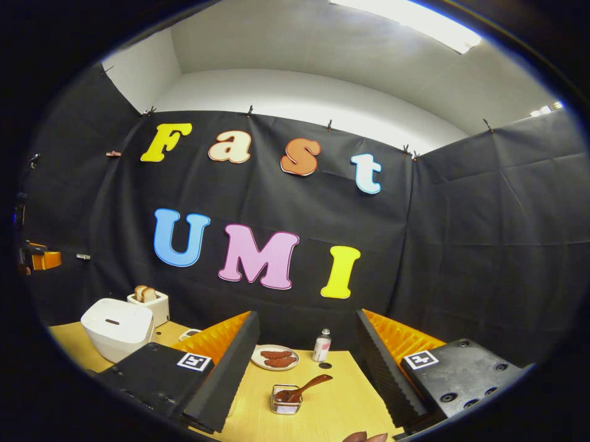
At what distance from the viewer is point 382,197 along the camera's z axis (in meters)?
1.045

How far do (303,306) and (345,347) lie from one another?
37.9 centimetres

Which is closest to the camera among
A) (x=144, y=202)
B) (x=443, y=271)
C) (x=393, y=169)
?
(x=443, y=271)

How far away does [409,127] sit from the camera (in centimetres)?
131.9

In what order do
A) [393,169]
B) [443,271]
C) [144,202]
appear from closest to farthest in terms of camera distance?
1. [443,271]
2. [144,202]
3. [393,169]

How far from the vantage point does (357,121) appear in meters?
1.250

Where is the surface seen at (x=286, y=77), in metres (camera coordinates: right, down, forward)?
(-0.110, -1.458, 1.306)

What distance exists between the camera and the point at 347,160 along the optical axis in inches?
42.69

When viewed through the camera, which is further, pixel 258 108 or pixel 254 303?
pixel 258 108

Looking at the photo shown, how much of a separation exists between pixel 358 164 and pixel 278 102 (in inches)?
31.80

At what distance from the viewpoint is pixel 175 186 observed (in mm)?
922

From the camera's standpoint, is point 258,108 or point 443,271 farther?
point 258,108

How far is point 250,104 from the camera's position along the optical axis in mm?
1160

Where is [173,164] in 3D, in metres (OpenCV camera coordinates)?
(-0.715, -0.374, 0.939)

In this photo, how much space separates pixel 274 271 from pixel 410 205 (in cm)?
91.3

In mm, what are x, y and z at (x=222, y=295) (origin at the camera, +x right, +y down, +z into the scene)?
(-358, 410, 854)

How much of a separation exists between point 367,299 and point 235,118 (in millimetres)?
1436

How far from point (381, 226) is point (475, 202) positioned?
0.544 meters

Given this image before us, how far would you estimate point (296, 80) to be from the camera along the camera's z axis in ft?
4.299

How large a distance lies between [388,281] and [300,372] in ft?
2.270

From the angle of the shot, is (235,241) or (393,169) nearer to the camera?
(235,241)

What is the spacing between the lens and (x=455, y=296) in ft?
1.847

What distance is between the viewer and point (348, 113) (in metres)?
1.262
